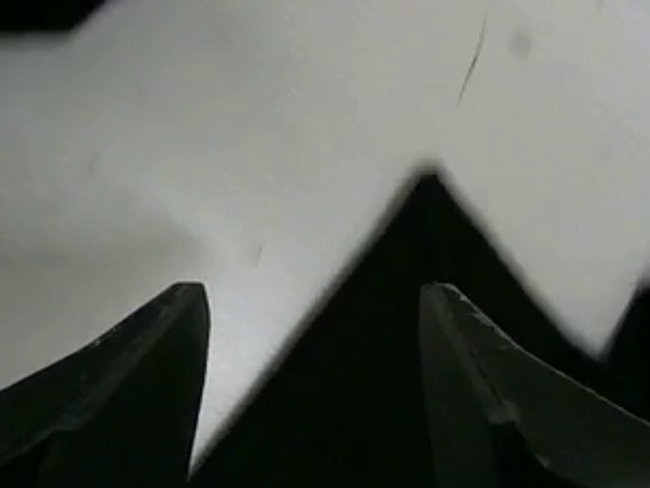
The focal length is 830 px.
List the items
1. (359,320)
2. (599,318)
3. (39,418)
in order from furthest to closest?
(599,318), (359,320), (39,418)

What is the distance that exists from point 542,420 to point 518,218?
174 millimetres

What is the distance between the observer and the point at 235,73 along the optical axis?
0.204 meters

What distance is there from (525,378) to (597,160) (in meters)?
0.188

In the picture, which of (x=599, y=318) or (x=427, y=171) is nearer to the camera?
(x=427, y=171)

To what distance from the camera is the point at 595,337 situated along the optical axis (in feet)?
0.887

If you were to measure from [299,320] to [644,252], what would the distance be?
0.439 feet

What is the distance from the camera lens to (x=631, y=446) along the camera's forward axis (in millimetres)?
75

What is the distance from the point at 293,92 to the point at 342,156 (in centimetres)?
2.2

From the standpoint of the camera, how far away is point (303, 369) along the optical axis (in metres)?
0.217

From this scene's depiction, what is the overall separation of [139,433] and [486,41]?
176mm

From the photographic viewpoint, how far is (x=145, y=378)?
0.109 m

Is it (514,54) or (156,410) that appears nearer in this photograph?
(156,410)

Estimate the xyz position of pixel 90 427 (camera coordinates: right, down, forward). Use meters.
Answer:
(-0.024, 0.019, 0.087)

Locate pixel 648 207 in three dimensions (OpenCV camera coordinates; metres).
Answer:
(0.111, -0.012, 0.281)

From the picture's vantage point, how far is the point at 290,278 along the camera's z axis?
0.702 feet

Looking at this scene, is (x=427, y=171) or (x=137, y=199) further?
(x=427, y=171)

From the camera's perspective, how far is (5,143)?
7.01 inches

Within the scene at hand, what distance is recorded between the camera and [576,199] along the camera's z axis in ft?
0.864

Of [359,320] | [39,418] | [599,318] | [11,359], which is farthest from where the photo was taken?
[599,318]

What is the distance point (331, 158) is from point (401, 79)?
0.032 metres

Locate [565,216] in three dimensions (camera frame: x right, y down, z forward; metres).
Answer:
(0.076, -0.009, 0.261)

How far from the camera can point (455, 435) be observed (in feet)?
0.364
